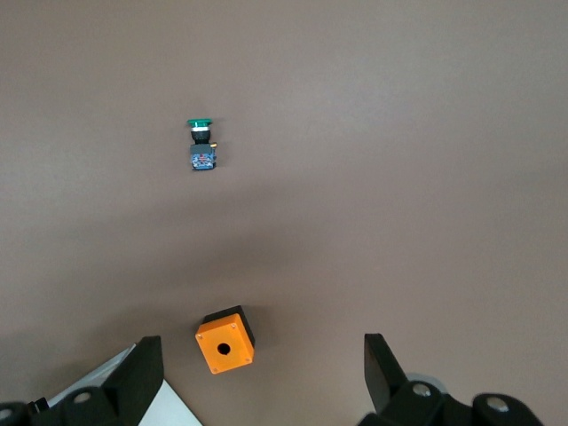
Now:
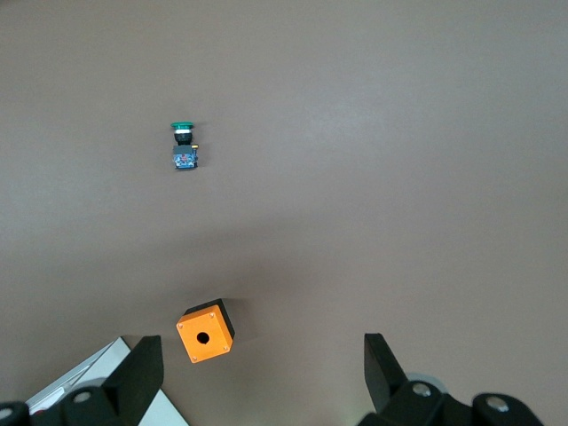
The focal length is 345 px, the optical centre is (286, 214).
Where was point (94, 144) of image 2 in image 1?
[104, 142]
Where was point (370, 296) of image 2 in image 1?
[399, 305]
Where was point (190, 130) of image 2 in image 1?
[208, 128]
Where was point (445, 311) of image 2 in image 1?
[477, 321]
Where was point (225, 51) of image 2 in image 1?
[247, 39]
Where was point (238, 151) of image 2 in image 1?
[260, 150]
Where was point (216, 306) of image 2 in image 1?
[237, 315]
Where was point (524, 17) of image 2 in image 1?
out of view
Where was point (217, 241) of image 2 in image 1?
[238, 247]
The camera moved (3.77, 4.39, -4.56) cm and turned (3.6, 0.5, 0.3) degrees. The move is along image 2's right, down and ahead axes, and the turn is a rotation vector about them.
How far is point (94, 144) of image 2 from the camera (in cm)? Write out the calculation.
Same point in image 1: (104, 142)
Lens distortion: small
With the camera's turn undone = (104, 142) rotated by (-3.6, -0.5, -0.3) degrees = (102, 165)
Disparity in y = 165 - 144 = 21 px
Pixels from centre = 165 - 214 = -49 px
Depth = (focal length · move down - pixels from centre · move ahead) / disparity = (345 · 4.39 - (-49) · (-4.56)) / 21 = (1514.55 - 223.44) / 21 = 1291.11 / 21 = 61.5 cm
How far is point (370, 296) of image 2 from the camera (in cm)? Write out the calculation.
Same point in image 1: (399, 305)
Lens distortion: small
With the camera's turn undone = (399, 305) rotated by (-3.6, -0.5, -0.3) degrees = (398, 328)
Disparity in y = 328 - 296 = 32 px
Pixels from centre = 328 - 214 = 114 px
Depth = (focal length · move down - pixels from centre · move ahead) / disparity = (345 · 4.39 - 114 · (-4.56)) / 32 = (1514.55 - (-519.84)) / 32 = 2034.39 / 32 = 63.6 cm
